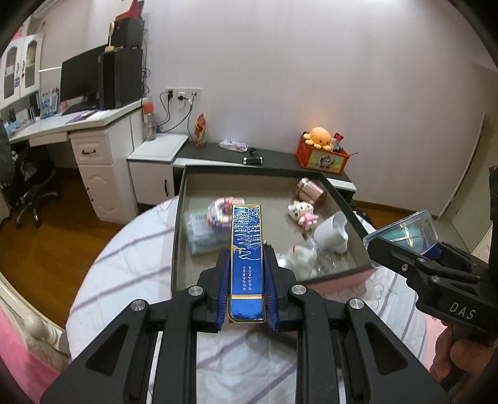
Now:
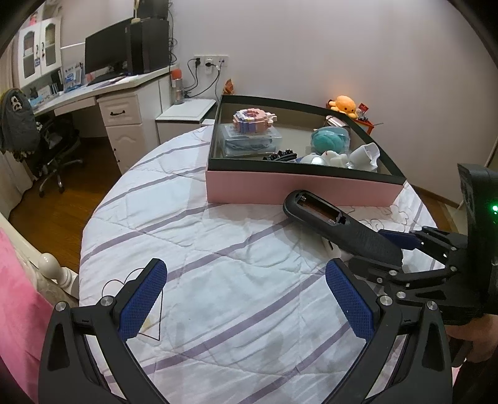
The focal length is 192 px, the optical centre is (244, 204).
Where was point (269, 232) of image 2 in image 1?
[239, 343]
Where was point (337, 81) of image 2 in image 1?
[312, 112]
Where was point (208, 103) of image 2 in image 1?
[179, 140]
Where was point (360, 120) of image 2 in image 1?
[335, 151]
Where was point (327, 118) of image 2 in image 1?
[301, 184]
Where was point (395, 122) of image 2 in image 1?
[370, 148]
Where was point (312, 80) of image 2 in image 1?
[286, 113]
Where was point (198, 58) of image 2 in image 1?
[170, 91]
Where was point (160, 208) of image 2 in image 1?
hidden
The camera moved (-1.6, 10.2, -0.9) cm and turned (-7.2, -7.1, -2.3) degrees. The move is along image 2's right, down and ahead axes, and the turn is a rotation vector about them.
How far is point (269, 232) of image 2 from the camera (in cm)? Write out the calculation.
Match in image 1: (239, 343)
Lens distortion: too large to triangulate
Depth by eye ≈ 19.8 cm
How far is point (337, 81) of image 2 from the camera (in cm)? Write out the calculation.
Match in image 1: (312, 112)
Lens distortion: too large to triangulate
Depth by eye ≈ 103.0 cm
